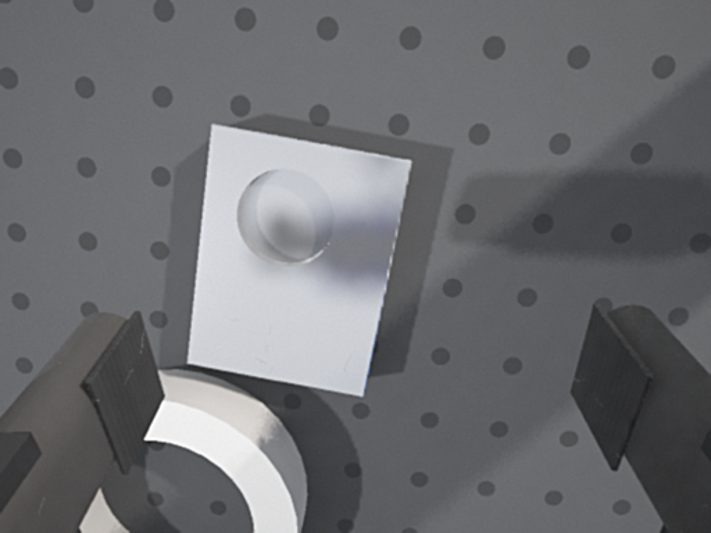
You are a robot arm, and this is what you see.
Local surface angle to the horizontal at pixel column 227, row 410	90 degrees
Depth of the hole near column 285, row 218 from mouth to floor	6 mm
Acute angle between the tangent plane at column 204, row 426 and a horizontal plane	0 degrees
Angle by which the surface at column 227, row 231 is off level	0 degrees
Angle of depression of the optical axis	76 degrees
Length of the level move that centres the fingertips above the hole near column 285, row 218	35 mm
